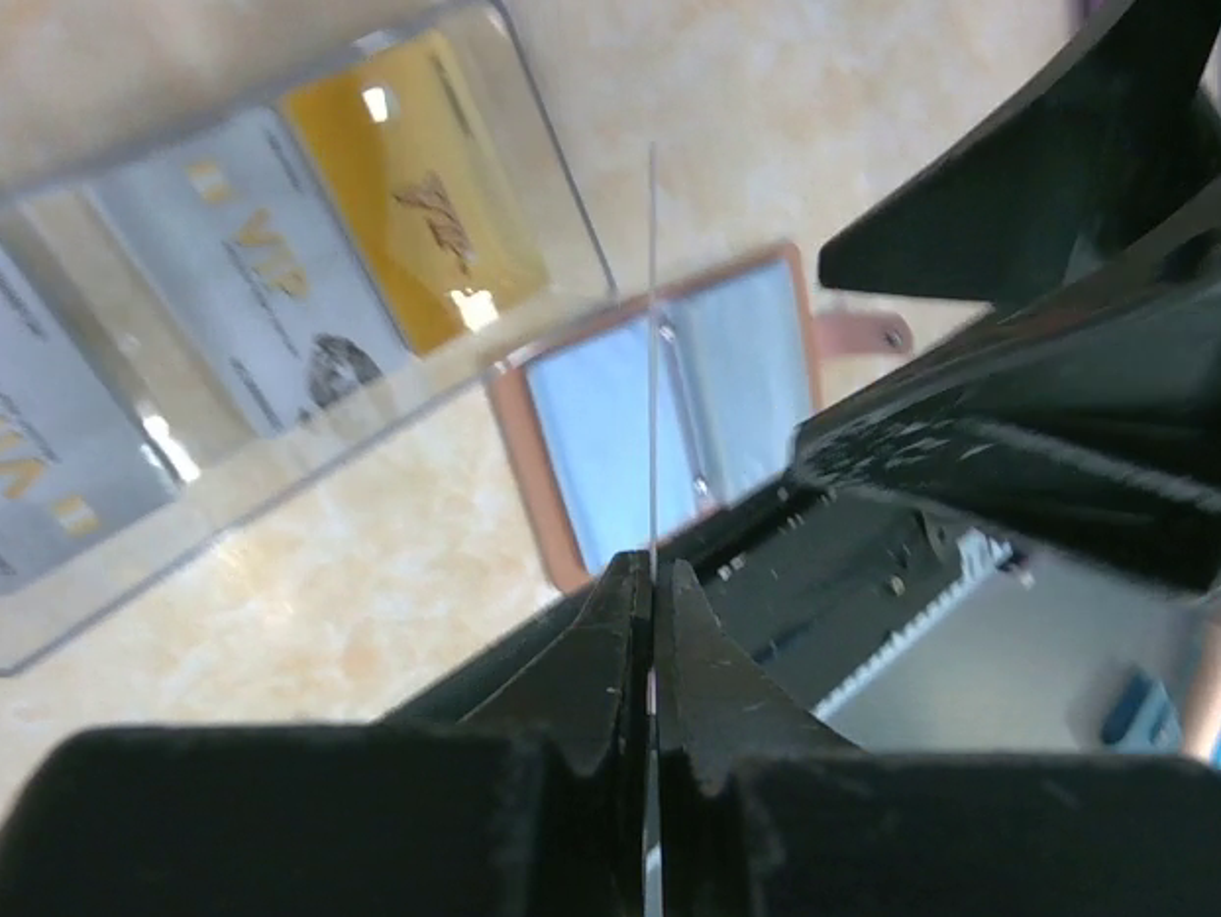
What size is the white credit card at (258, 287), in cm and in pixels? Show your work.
Actual size: about 8.5 cm
Endpoints: (180, 144), (323, 406)
Size in pixels = sqrt((323 - 180)^2 + (406 - 144)^2) = 298 px
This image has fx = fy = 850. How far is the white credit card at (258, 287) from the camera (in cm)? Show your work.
Depth = focal length * actual size / size in pixels = 850 * 8.5 / 298 = 24.2 cm
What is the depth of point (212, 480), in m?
0.275
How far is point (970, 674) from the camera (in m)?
0.556
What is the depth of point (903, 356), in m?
0.444
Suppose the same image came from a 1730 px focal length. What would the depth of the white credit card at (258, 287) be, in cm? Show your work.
Depth = focal length * actual size / size in pixels = 1730 * 8.5 / 298 = 49.3 cm
